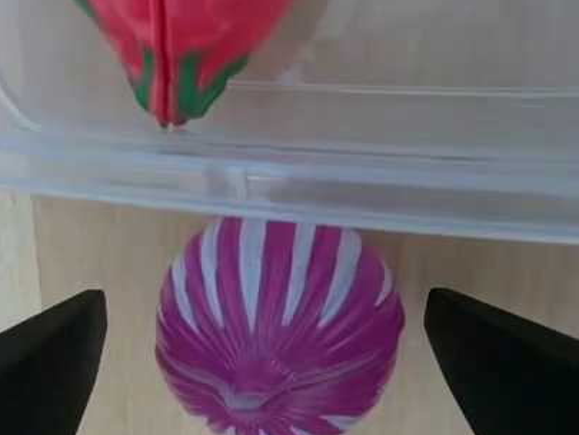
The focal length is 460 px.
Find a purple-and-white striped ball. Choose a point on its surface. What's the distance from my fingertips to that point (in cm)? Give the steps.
Where the fingertips would meet: pixel (271, 314), depth ≈ 11.0 cm
Purple-and-white striped ball: pixel (279, 312), depth ≈ 8.4 cm
Forward = object depth - fingertip depth = 8.4 - 11.0 = -2.6 cm
Right of the fingertips ≈ -0.1 cm
Down from the fingertips ≈ -0.5 cm
Distance = sqrt(forward^2 + right^2 + down^2) = sqrt((-2.6)^2 + (-0.1)^2 + (-0.5)^2) = 2.6 cm
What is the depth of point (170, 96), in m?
0.083
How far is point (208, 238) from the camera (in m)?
0.095
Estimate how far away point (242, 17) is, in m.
0.077
